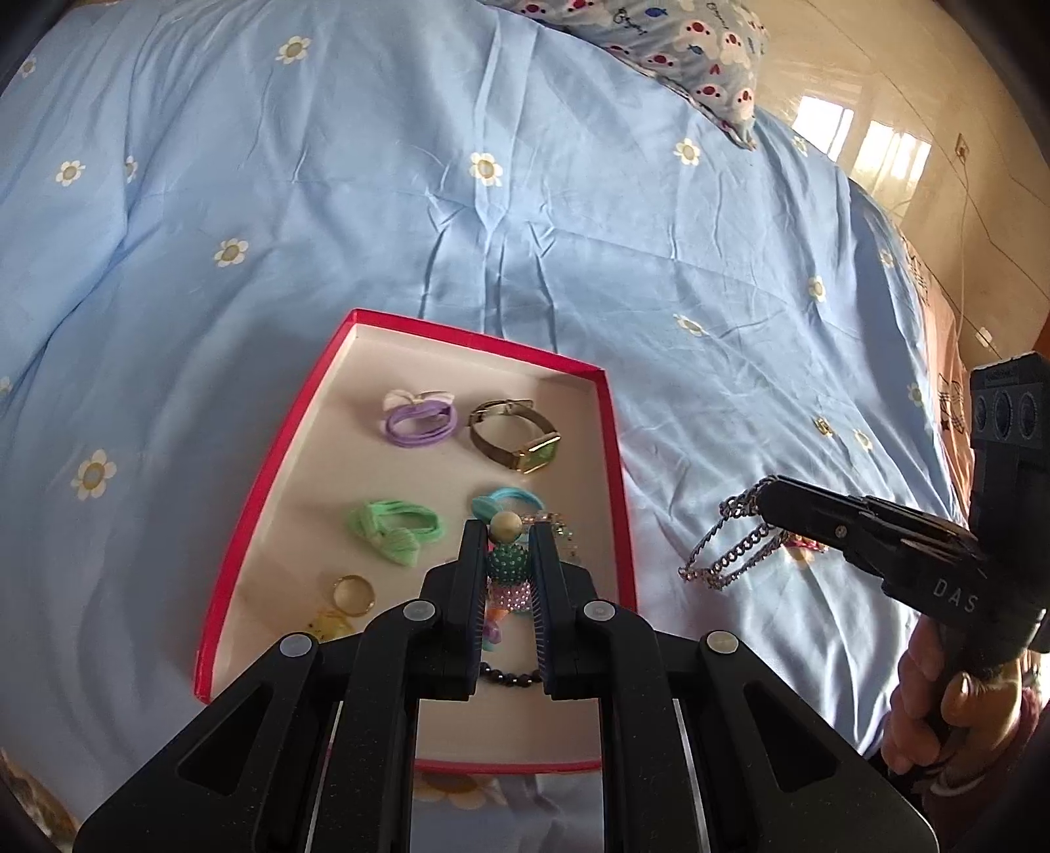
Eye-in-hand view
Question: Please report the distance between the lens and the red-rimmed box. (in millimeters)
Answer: Somewhere near 235 millimeters.

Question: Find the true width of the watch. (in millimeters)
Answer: Just about 62 millimeters.

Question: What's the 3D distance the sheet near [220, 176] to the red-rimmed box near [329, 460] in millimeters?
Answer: roughly 456 millimeters

